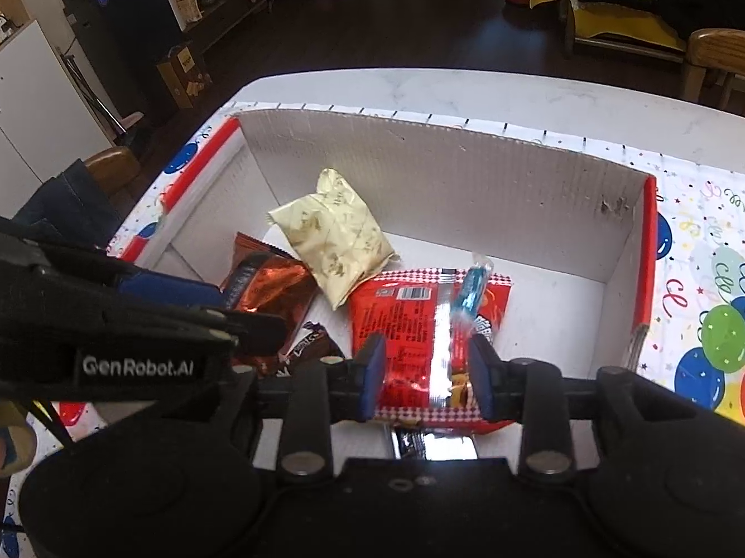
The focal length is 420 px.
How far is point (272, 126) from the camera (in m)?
0.273
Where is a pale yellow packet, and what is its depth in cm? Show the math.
Location: (329, 228)
Edges: (306, 195), (365, 279)
Span in the image = sqrt((365 - 306)^2 + (279 - 195)^2) = 103 px
Physical span: about 6.5 cm
Depth = focal length * physical span / span in the image = 420 * 6.5 / 103 = 26.5 cm
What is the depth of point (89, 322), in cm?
6.9
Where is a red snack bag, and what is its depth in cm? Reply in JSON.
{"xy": [403, 306], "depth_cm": 23.4}
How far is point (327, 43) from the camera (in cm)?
209.6
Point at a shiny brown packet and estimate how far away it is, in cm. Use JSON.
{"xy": [267, 281], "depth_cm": 25.6}
